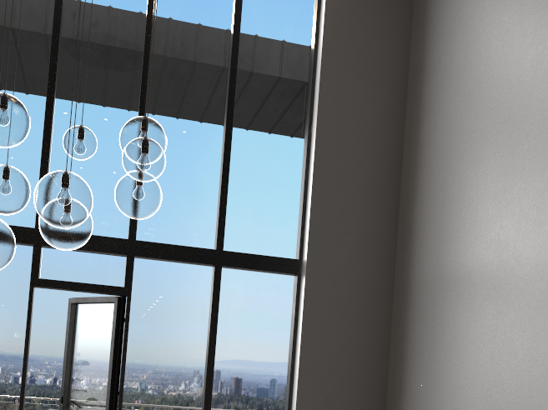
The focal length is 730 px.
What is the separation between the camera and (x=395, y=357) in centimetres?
718

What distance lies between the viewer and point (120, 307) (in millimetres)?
7067

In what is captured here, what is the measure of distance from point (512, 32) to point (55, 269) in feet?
14.7

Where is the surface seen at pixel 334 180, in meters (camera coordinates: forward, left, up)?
(7.60, -0.62, 0.24)

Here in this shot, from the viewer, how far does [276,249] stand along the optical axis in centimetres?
758

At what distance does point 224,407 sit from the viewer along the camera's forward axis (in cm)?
710

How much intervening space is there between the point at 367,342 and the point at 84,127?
4408 millimetres

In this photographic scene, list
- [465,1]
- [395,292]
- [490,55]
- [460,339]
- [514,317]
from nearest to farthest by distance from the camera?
[514,317], [460,339], [490,55], [465,1], [395,292]

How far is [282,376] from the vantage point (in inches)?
288

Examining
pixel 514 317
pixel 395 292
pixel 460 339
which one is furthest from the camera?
pixel 395 292

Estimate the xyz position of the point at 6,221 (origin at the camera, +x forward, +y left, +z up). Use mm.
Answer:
(7003, 2510, -161)

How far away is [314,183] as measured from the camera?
24.8 feet

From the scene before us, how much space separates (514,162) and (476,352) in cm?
148

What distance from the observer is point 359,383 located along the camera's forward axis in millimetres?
7208

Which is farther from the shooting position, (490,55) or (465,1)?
(465,1)

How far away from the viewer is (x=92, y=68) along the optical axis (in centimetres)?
752

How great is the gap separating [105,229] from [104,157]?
699 mm

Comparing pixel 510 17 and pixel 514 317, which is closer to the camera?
pixel 514 317

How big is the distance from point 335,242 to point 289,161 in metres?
1.00

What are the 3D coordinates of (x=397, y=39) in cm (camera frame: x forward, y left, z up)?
(810, -129, 169)

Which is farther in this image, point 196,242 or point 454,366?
point 196,242

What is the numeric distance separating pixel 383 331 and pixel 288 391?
3.80ft

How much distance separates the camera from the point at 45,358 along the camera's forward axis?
23.1m
